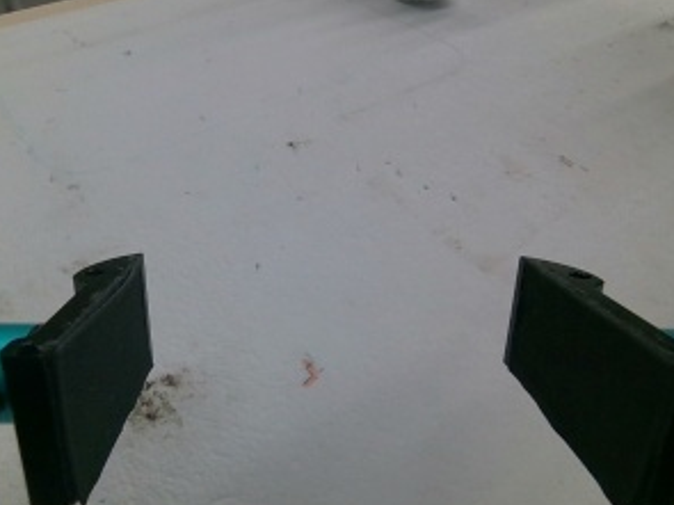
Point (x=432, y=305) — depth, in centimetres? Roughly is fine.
Its depth is about 21 cm.
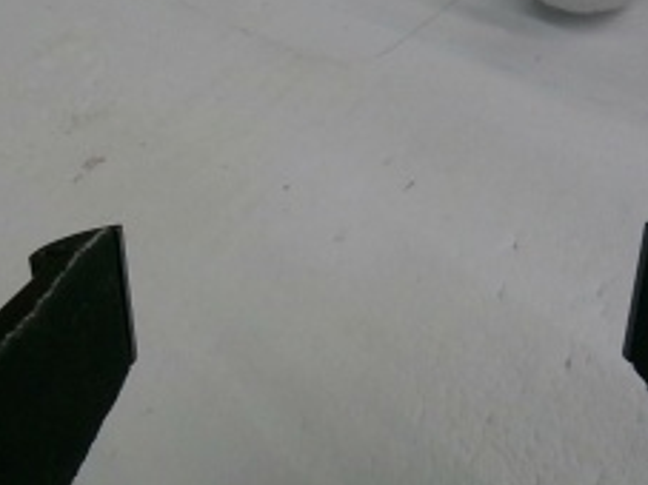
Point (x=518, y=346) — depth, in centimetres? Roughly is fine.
Its depth is about 17 cm.
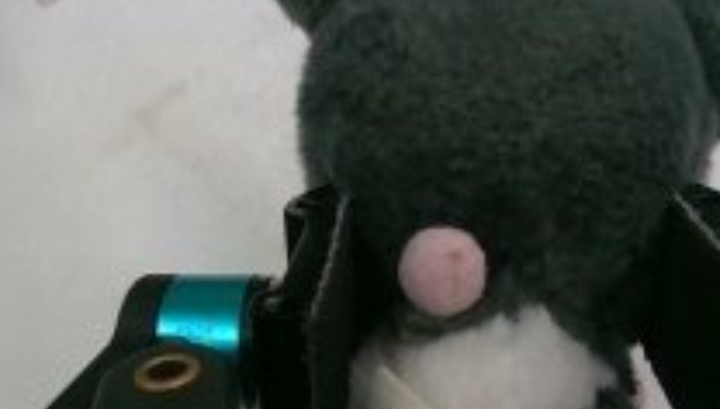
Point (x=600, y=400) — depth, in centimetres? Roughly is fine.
Its depth is about 8 cm.
